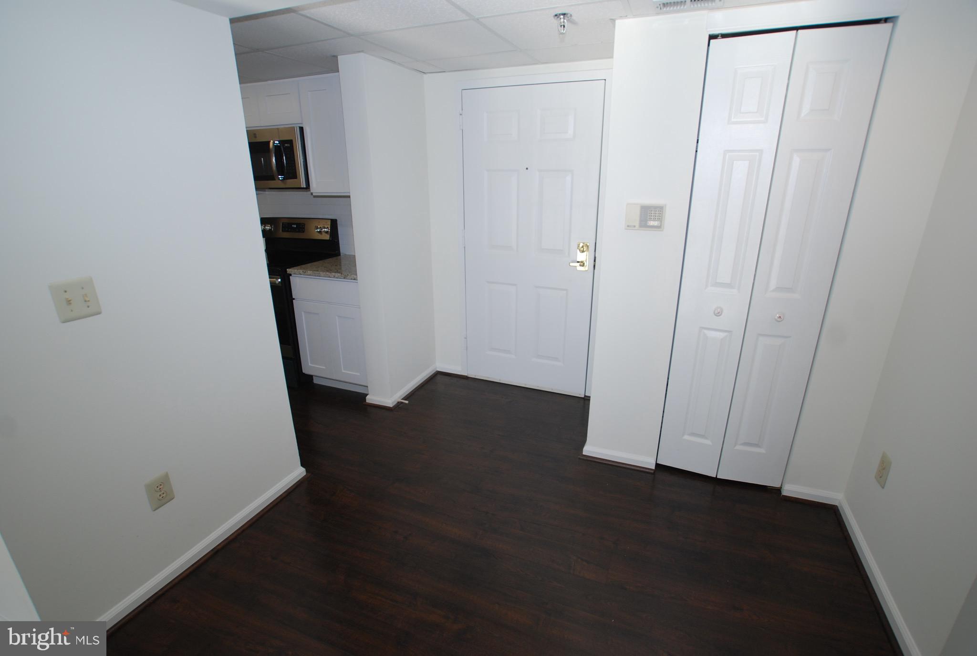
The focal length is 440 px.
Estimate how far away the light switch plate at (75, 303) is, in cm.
133.7
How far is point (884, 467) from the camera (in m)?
1.760
